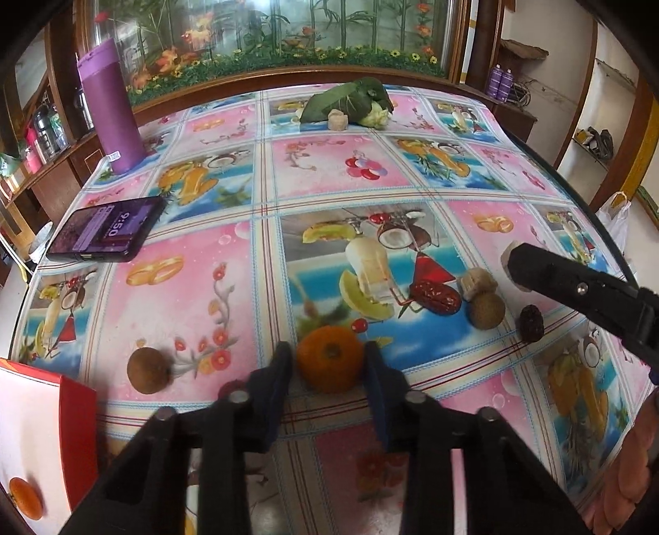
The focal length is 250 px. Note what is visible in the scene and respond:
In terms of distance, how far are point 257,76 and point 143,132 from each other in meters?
0.729

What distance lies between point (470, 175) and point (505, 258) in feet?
0.649

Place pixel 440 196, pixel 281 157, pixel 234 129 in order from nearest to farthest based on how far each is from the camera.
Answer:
pixel 440 196 → pixel 281 157 → pixel 234 129

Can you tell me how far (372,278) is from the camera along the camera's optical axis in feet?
0.509

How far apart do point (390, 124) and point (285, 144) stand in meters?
0.168

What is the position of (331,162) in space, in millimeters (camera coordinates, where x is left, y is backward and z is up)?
(-6, -235, 122)

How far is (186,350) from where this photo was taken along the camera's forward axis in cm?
12.6

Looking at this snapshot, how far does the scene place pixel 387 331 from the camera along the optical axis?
136mm

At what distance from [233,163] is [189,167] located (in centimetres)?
5.8

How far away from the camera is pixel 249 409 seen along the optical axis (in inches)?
2.88

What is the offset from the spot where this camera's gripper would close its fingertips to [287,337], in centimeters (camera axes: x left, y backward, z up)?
(2.0, -0.2, 0.6)

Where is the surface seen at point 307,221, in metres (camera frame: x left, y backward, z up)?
(0.014, -0.183, 0.046)

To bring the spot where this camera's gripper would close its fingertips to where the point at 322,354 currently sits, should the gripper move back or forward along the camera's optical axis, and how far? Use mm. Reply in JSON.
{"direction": "back", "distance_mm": 27}

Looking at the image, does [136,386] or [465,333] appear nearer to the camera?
[136,386]

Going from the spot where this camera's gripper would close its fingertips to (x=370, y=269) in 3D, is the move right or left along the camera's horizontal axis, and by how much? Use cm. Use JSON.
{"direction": "right", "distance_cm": 2.9}

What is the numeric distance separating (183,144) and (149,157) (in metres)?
0.057

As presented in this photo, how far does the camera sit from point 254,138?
27.5 cm

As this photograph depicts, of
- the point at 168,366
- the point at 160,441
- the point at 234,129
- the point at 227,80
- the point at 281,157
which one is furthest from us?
the point at 227,80

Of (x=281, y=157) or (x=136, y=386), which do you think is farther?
(x=281, y=157)

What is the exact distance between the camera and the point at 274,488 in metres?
0.088

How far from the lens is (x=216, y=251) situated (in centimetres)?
16.6

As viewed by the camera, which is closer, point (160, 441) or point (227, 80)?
point (160, 441)

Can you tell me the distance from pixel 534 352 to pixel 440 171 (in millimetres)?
204

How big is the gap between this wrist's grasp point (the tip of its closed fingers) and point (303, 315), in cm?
2.4

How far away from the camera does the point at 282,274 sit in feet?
0.513

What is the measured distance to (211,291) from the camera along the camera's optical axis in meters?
0.148

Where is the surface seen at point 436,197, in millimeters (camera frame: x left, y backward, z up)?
(-101, -206, 79)
